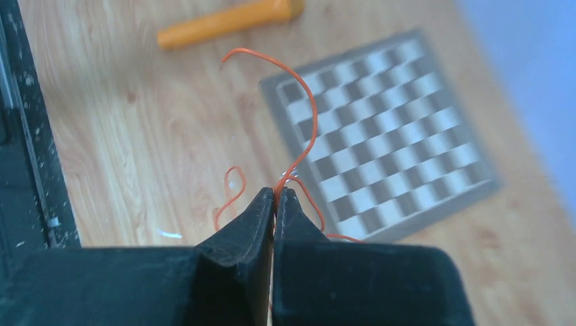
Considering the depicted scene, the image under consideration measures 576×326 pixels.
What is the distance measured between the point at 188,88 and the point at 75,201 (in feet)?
0.726

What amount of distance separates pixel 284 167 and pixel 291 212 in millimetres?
330

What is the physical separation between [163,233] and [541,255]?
0.572 m

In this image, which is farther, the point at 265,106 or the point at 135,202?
the point at 265,106

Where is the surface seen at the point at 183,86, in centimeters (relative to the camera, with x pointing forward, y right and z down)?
(44.3, -15.6, -11.4)

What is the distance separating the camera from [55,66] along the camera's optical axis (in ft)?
1.402

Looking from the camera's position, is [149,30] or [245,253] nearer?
[245,253]

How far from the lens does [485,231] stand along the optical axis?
450mm

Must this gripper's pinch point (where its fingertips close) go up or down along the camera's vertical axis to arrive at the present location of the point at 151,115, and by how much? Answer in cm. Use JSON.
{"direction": "up", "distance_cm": 8.5}

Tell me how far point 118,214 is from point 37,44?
28.6 cm

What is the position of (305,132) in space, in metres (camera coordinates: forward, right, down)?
(0.424, 0.029, -0.043)

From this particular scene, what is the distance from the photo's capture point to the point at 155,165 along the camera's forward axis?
16.35 inches

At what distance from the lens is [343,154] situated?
42.3 cm

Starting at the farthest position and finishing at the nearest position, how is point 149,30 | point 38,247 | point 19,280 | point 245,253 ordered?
point 149,30 → point 38,247 → point 245,253 → point 19,280

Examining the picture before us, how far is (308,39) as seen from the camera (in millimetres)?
483

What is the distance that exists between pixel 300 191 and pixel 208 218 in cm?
13.6

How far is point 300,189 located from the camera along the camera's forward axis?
0.427 m

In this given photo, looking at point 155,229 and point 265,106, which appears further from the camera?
point 265,106

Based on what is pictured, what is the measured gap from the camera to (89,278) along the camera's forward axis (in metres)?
0.031

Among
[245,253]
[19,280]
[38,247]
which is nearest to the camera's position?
[19,280]

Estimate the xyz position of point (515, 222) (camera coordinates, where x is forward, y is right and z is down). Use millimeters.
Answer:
(458, 366, 97)

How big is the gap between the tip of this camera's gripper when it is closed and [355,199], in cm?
28.5

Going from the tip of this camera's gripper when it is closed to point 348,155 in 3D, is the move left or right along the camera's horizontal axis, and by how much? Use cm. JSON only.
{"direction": "right", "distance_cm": 9.8}

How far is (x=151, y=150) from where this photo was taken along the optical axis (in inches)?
16.49

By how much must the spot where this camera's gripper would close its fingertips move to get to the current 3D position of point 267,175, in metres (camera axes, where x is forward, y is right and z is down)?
(0.281, -0.020, 0.003)

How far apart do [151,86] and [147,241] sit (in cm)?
22.6

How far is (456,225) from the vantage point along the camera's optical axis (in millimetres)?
447
